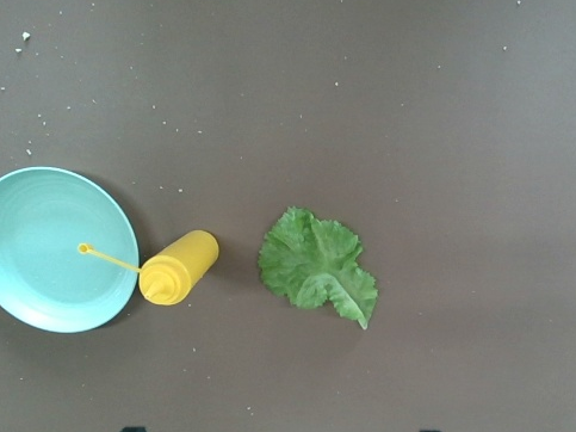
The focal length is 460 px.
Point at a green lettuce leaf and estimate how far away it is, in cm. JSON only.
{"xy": [317, 266], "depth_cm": 55.6}
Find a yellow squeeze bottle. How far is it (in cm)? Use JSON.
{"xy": [179, 267], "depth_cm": 42.1}
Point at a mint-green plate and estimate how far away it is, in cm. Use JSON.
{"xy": [50, 250], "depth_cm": 55.9}
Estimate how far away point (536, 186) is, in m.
0.54
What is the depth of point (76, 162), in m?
0.54
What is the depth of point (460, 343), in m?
0.59
